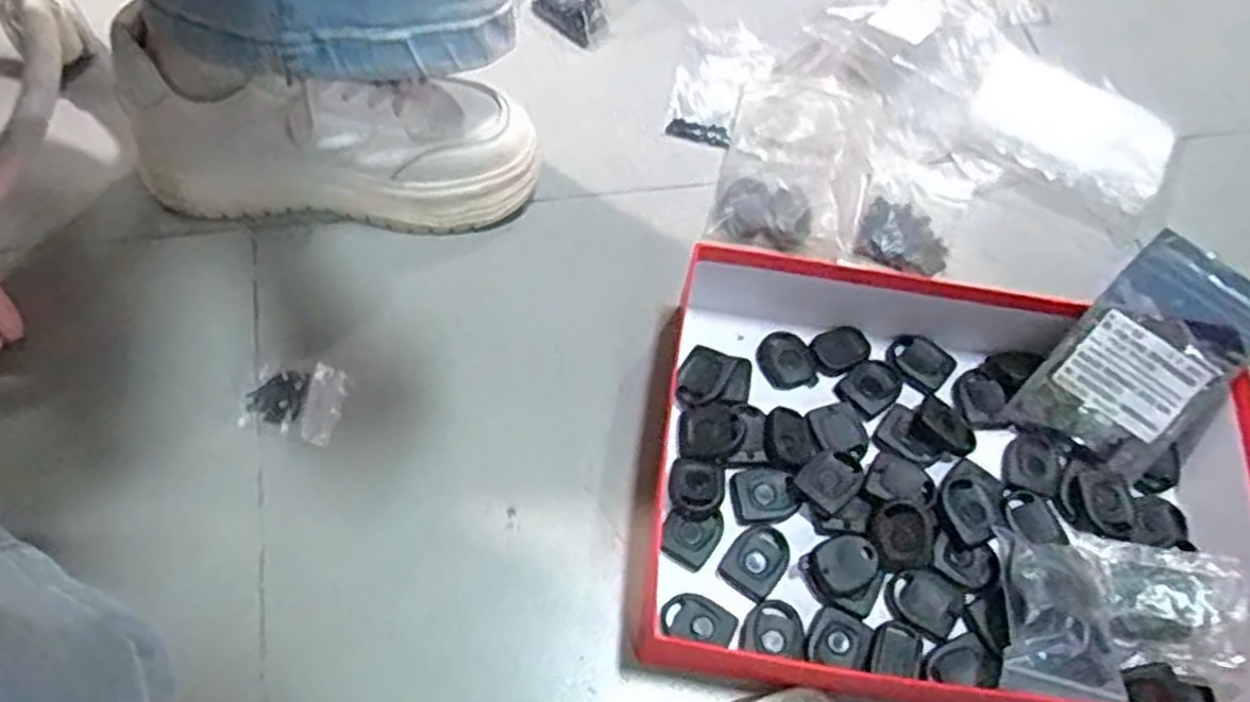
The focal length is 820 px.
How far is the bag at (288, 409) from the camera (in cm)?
47.8
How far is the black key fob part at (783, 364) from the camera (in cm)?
50.6
